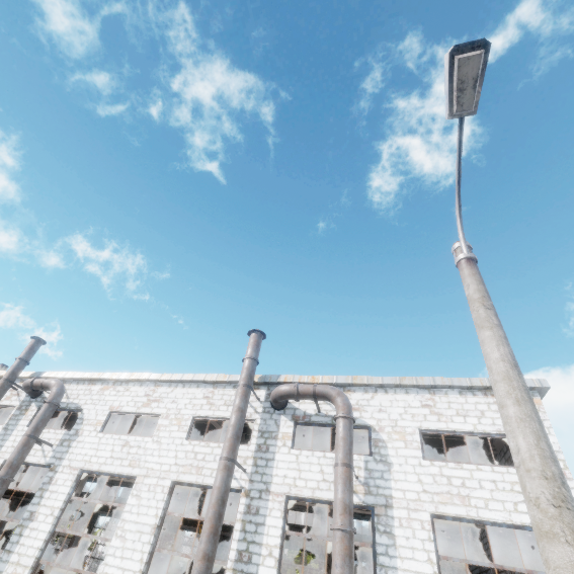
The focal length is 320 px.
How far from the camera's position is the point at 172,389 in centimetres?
1488

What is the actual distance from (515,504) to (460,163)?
1012cm

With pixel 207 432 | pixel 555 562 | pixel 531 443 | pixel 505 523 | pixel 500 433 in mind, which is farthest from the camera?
pixel 207 432

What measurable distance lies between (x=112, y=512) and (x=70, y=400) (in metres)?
19.6

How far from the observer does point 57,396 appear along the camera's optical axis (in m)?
14.6

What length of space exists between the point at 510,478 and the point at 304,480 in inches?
250

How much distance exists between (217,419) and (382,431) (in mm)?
6646

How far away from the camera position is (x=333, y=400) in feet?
38.2

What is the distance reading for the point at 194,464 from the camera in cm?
1219

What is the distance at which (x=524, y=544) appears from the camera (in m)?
12.4

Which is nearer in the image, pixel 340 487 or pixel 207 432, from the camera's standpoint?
pixel 340 487

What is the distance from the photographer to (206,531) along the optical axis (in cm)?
944

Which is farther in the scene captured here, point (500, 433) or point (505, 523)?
point (500, 433)

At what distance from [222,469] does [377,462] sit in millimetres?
5270

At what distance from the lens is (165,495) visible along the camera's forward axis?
456 inches

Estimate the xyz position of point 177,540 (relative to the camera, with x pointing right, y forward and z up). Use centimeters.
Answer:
(-926, 2605, -2146)

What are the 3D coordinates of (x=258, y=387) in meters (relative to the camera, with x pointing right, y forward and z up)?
(-1.28, 13.98, -4.47)

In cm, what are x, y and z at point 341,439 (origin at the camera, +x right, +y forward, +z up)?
(176, 1052, -507)

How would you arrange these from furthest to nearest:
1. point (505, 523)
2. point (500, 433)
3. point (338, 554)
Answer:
point (500, 433) → point (505, 523) → point (338, 554)

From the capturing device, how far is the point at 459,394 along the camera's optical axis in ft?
39.4

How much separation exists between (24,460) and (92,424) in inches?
107

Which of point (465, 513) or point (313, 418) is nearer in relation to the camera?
point (465, 513)

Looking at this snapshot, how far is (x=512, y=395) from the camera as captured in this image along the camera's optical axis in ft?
11.2
